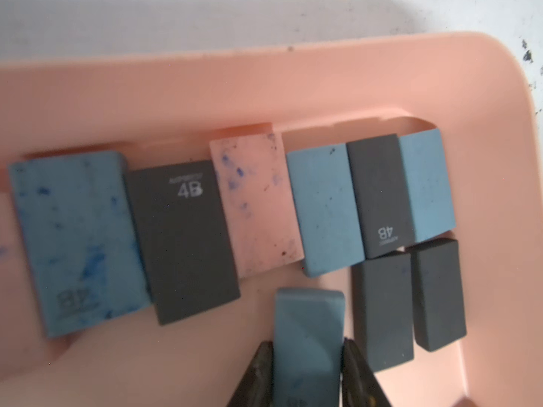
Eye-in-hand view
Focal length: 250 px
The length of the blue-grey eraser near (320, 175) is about 4.4 centimeters.
